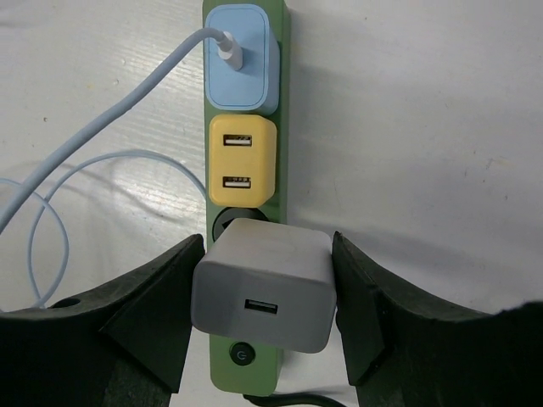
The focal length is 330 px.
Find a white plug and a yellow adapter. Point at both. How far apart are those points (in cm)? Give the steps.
White plug: at (231, 52), depth ≈ 12.5 cm
Yellow adapter: at (242, 139), depth ≈ 14.2 cm
Difference across the image ≈ 3.0 cm
Depth difference = 14.2 - 12.5 = 1.7 cm
Total distance = sqrt(difference across the image^2 + depth difference^2) = sqrt(3.0^2 + 1.7^2) = 3.4 cm
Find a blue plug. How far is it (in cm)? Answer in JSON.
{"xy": [248, 89], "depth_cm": 14.0}
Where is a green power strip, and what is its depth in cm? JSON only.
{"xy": [255, 379], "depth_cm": 21.6}
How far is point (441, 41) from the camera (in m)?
0.190
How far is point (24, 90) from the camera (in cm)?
23.6
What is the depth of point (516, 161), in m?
0.195
